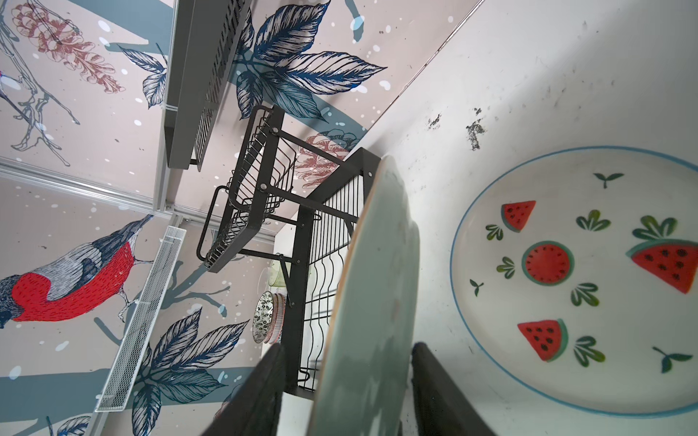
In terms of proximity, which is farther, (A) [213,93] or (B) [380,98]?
(B) [380,98]

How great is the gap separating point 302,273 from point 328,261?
0.089 meters

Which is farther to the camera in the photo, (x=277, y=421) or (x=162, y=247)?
(x=162, y=247)

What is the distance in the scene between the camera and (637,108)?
22.5cm

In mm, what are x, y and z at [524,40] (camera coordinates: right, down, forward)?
(242, -223, 335)

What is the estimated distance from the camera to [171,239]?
79.0 centimetres

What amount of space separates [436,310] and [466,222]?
0.120m

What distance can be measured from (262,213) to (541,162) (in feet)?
1.060

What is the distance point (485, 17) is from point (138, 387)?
1115mm

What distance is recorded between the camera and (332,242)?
22.50 inches

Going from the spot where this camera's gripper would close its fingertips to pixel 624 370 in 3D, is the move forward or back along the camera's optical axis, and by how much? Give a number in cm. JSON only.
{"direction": "forward", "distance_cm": 8.1}

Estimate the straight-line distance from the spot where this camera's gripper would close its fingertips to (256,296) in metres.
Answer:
0.950

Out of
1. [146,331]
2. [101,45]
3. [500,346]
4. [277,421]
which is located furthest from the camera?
[146,331]

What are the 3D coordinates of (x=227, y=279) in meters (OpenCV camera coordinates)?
(-0.447, 0.227, 0.909)

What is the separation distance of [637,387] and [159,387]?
3.131 feet

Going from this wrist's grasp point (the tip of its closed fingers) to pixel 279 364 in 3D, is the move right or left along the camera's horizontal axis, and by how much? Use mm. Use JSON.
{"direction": "left", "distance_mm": 23}

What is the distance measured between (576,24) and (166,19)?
2.135 feet

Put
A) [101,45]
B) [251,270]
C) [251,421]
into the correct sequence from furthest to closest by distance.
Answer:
1. [251,270]
2. [101,45]
3. [251,421]

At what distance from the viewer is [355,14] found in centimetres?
46.7

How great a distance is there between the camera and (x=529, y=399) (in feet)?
0.764

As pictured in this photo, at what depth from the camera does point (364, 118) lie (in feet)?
2.105

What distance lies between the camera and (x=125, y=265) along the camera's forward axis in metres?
0.751

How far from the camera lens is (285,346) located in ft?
1.732

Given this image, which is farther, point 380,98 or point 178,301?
point 178,301

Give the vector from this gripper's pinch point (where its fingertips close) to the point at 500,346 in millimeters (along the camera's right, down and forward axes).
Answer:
(153, 73, 150)

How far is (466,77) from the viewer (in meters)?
0.402

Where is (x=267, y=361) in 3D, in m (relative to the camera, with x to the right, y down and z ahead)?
(-0.027, 0.045, 0.081)
